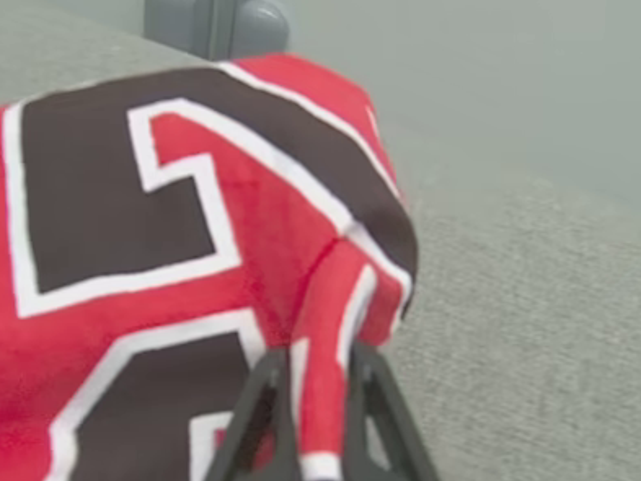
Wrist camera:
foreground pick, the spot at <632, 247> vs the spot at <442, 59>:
The spot at <632, 247>
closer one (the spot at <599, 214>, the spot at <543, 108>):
The spot at <599, 214>
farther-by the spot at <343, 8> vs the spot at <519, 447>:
400 mm
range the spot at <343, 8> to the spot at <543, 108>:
160 mm
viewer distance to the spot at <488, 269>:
238 mm
